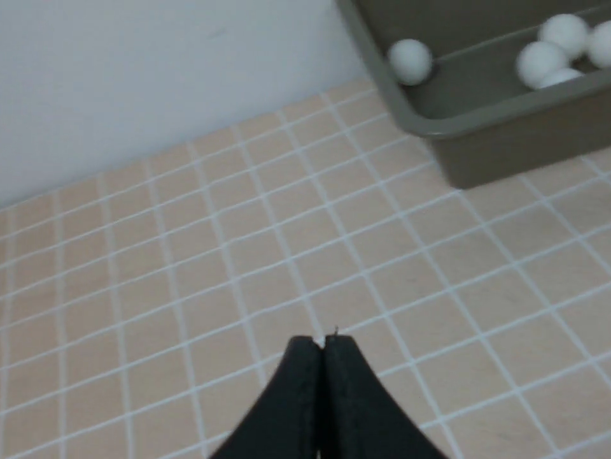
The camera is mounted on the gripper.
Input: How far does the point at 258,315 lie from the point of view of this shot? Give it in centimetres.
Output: 40.7 cm
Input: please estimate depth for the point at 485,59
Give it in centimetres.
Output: 52.9 cm
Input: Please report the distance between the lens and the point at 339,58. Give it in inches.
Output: 21.8 in
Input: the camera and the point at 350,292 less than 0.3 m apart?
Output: no
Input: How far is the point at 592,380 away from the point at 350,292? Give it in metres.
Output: 0.157 m
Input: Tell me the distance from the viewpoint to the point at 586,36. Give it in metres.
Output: 0.482 m
